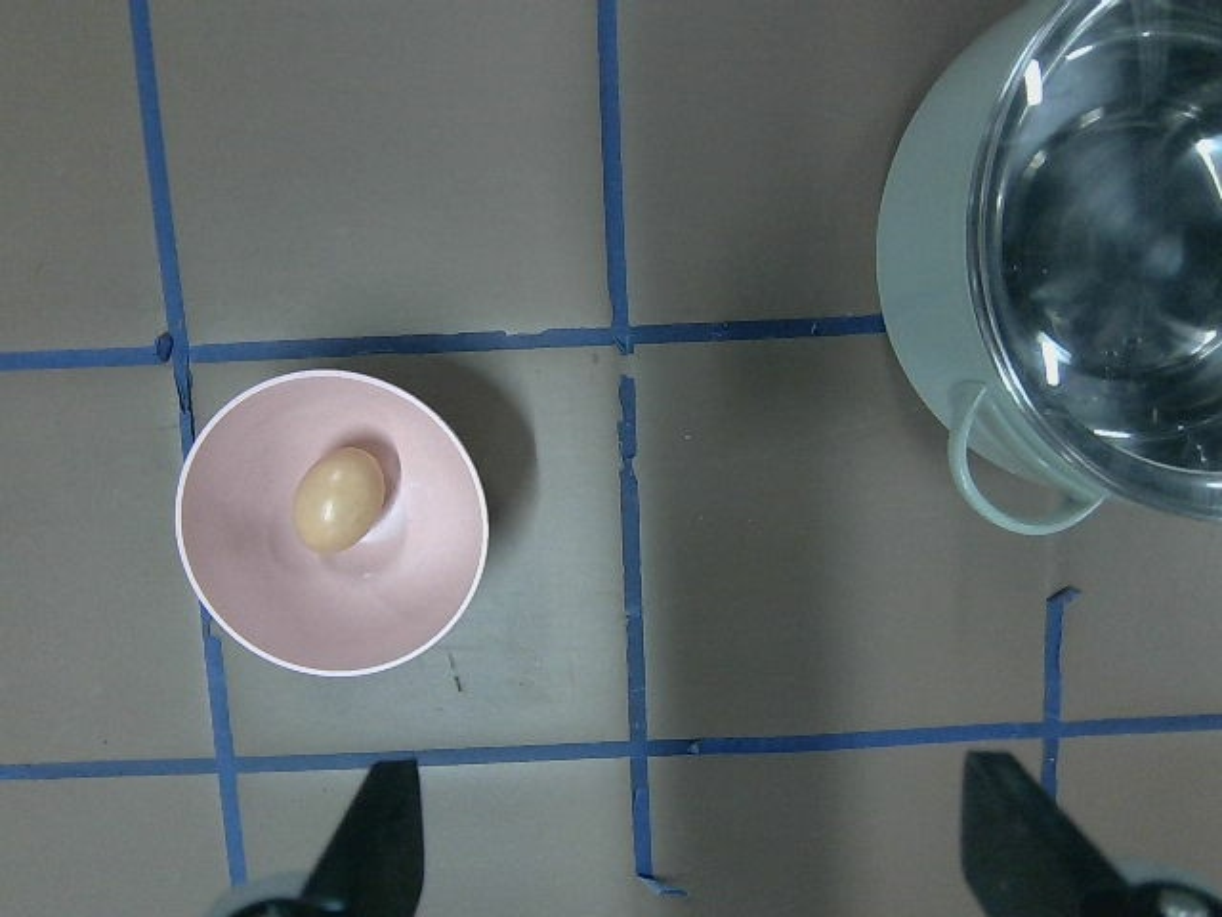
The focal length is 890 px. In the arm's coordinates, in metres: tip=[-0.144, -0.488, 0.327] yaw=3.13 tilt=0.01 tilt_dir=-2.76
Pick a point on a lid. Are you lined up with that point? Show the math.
Lid: at (1096, 186)
Where the gripper would land: (635, 501)
Error right in the picture ≈ 0.222 m
Error up in the picture ≈ 0.157 m
Picture right, in the arm's axes = (cos(yaw), sin(yaw)) = (cos(3.13), sin(3.13)) = (-1.000, 0.012)
Picture up, in the arm's axes = (-sin(yaw), cos(yaw)) = (-0.012, -1.000)
Move = error right · picture right + error up · picture up = 0.222 · (-1.000, 0.012) + 0.157 · (-0.012, -1.000) = (-0.224, -0.154) m
Goal = tip + move = (-0.144, -0.488) + (-0.224, -0.154) = (-0.368, -0.642) m
Distance to move = √((-0.224)² + (-0.154)²) = 0.272 m
Lined up (within 0.02 m)? 0.272 ≥ 0.02, so no
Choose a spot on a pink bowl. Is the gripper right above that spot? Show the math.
Pink bowl: at (358, 610)
Where the gripper would land: (635, 501)
Error right in the picture ≈ -0.149 m
Error up in the picture ≈ -0.052 m
Picture right, in the arm's axes = (cos(yaw), sin(yaw)) = (cos(3.13), sin(3.13)) = (-1.000, 0.012)
Picture up, in the arm's axes = (-sin(yaw), cos(yaw)) = (-0.012, -1.000)
Move = error right · picture right + error up · picture up = -0.149 · (-1.000, 0.012) + (-0.052) · (-0.012, -1.000) = (0.150, 0.050) m
Goal = tip + move = (-0.144, -0.488) + (0.150, 0.050) = (0.006, -0.438) m
Distance to move = √(0.150² + 0.050²) = 0.158 m
Lined up (within 0.02 m)? 0.158 ≥ 0.02, so no
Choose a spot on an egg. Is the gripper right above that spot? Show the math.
Egg: at (340, 491)
Where the gripper would land: (635, 501)
Error right in the picture ≈ -0.150 m
Error up in the picture ≈ 0.014 m
Picture right, in the arm's axes = (cos(yaw), sin(yaw)) = (cos(3.13), sin(3.13)) = (-1.000, 0.012)
Picture up, in the arm's axes = (-sin(yaw), cos(yaw)) = (-0.012, -1.000)
Move = error right · picture right + error up · picture up = -0.150 · (-1.000, 0.012) + 0.014 · (-0.012, -1.000) = (0.150, -0.016) m
Goal = tip + move = (-0.144, -0.488) + (0.150, -0.016) = (0.006, -0.504) m
Distance to move = √(0.150² + (-0.016)²) = 0.151 m
Lined up (within 0.02 m)? 0.151 ≥ 0.02, so no
